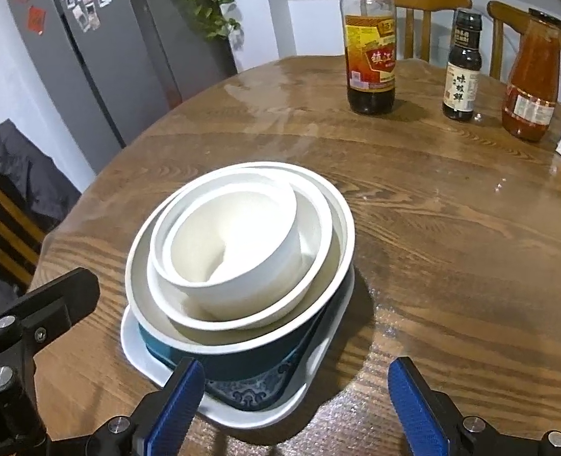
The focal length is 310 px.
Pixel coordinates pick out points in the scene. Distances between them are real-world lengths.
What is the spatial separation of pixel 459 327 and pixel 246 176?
178 mm

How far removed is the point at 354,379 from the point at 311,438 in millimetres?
47

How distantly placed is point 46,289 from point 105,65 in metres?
1.340

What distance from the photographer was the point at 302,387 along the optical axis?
0.157 m

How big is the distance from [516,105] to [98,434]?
18.79 inches

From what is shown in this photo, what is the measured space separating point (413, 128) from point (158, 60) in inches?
40.69

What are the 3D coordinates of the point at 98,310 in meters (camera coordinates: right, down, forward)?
(-0.173, 0.071, 0.254)

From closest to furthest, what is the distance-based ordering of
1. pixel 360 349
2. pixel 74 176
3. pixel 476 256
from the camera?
pixel 360 349, pixel 476 256, pixel 74 176

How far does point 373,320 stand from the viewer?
0.204 meters

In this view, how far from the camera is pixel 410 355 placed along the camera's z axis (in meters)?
0.182

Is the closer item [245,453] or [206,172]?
[245,453]

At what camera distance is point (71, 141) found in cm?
151.6

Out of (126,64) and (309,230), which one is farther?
(126,64)

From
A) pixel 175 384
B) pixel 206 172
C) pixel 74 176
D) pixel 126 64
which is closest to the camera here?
pixel 175 384

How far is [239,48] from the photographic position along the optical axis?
1.289 m

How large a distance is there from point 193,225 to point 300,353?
10.4 cm

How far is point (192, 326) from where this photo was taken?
0.150m

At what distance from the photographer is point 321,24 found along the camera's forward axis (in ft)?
3.978

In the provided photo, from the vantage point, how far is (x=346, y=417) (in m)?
0.163

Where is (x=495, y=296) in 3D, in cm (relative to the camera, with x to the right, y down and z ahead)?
(16.5, 4.6, 19.6)

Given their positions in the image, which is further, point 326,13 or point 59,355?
point 326,13

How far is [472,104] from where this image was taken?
341 millimetres

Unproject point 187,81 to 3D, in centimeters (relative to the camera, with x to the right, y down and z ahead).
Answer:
(-38.5, -62.1, 117.8)
